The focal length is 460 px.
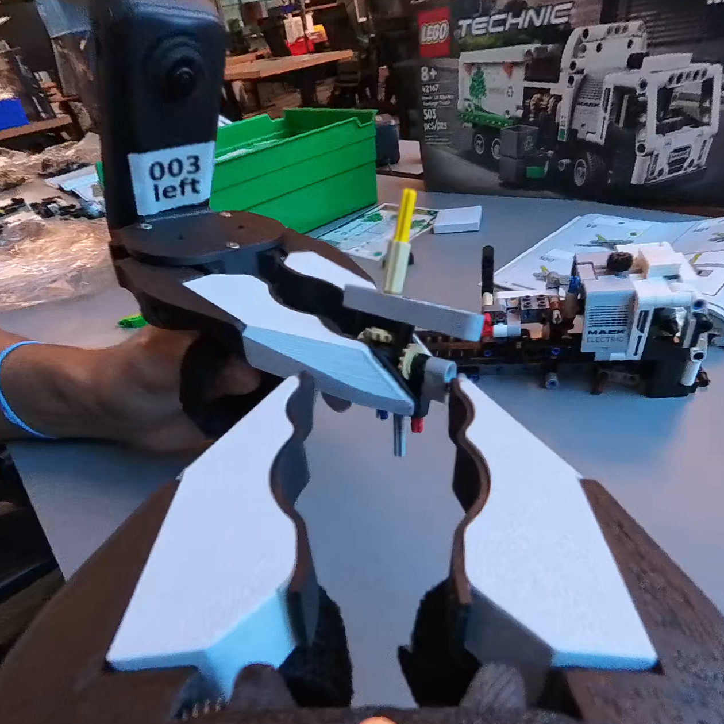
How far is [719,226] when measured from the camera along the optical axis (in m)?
0.390

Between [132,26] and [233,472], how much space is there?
0.541 ft

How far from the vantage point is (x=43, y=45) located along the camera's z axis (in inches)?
101.86

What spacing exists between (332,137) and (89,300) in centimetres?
32.5

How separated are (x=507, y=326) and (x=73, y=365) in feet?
0.834

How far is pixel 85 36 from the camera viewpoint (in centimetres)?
122.3

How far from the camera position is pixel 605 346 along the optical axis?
0.254m

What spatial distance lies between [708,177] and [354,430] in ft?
1.429

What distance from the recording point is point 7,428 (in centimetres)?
31.3

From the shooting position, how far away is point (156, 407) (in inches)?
10.05

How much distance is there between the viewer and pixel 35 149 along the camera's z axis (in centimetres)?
251.3

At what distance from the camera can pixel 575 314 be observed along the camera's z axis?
0.893ft

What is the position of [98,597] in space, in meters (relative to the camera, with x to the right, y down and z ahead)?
(-0.040, 0.036, 0.067)

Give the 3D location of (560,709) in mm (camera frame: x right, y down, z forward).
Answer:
(27, 48, 55)

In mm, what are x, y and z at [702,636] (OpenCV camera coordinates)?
(47, 39, 57)

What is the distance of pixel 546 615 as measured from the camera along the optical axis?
6.1 cm
